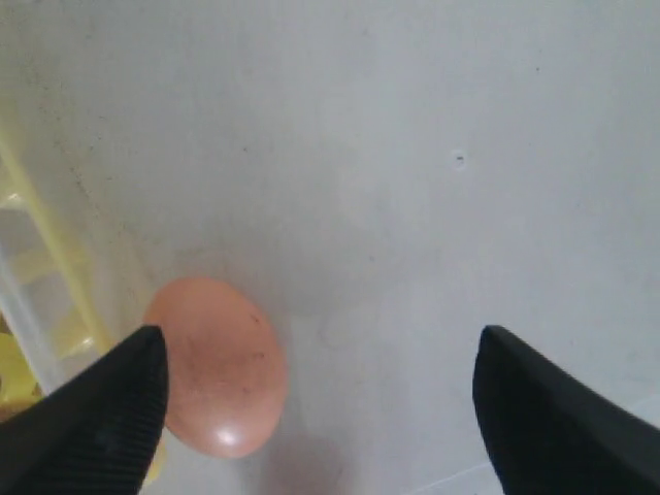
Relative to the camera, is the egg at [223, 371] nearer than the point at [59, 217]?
Yes.
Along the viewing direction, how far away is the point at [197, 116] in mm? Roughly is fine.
171mm.
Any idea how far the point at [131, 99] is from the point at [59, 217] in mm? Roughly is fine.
Best guess: 45mm.
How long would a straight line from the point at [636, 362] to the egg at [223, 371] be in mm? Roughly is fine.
I get 159mm.
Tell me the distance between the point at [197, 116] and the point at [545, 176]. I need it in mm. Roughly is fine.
Looks like 125mm.
